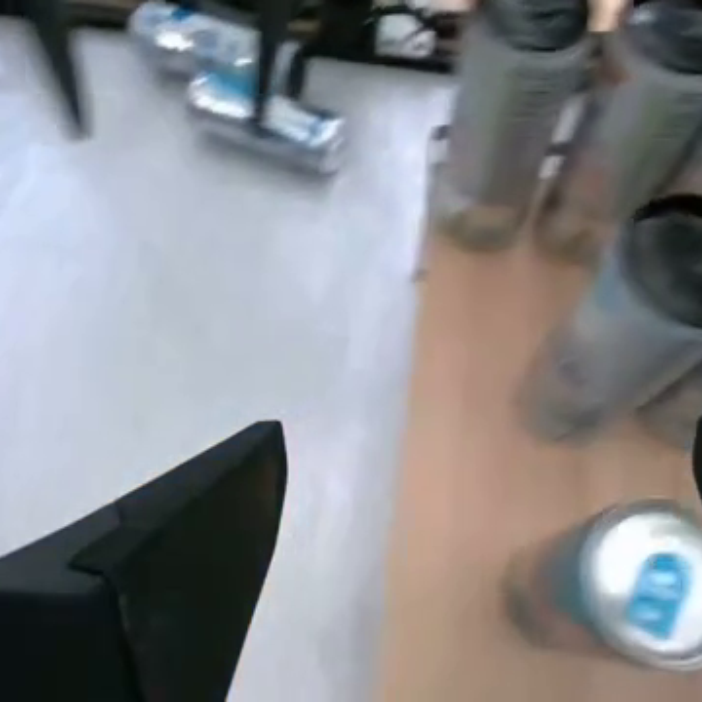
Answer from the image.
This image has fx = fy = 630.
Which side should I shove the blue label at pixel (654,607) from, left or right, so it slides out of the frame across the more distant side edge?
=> right
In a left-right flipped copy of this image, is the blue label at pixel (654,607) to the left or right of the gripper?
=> left
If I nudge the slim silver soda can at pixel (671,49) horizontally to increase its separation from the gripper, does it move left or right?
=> right
